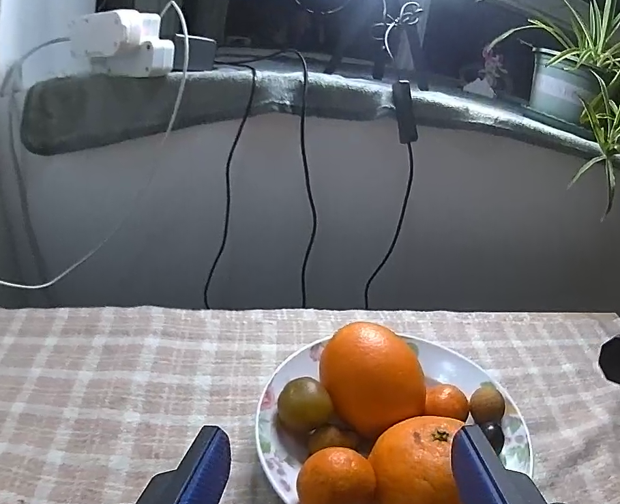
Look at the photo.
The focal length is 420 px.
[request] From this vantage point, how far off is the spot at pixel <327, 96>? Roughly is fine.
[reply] About 43 centimeters
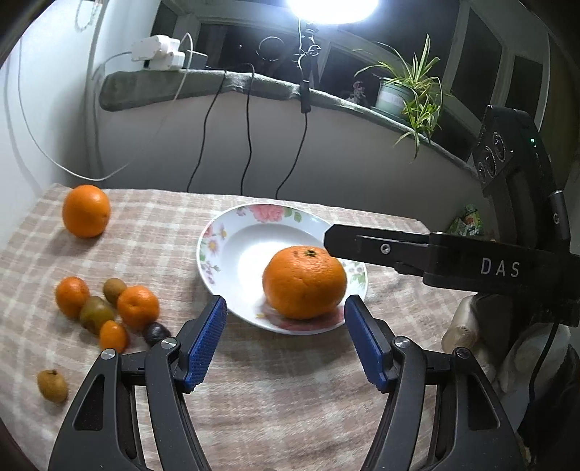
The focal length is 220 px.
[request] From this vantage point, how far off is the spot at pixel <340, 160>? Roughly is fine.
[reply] About 48 centimeters
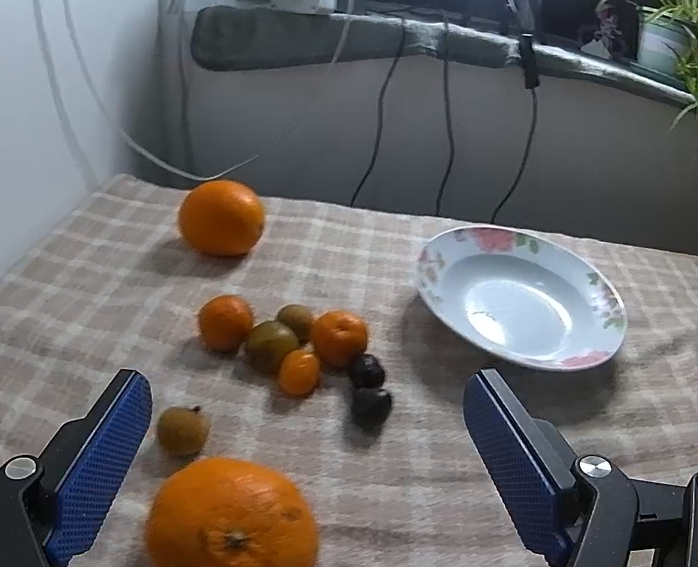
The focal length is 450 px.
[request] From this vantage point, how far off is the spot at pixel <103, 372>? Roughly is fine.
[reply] About 26 centimeters
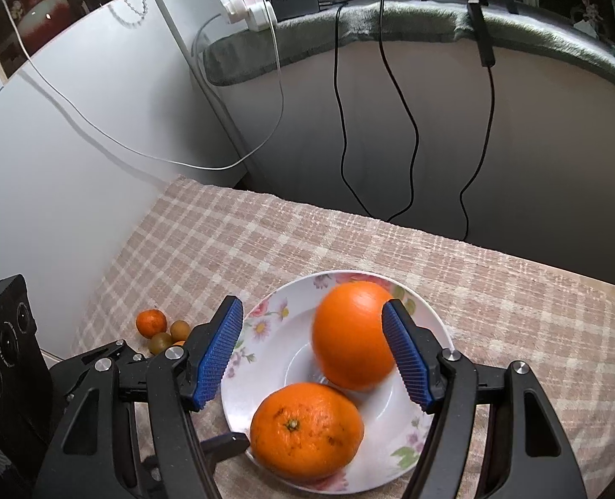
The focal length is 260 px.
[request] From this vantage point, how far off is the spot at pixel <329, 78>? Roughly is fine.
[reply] About 29 centimeters
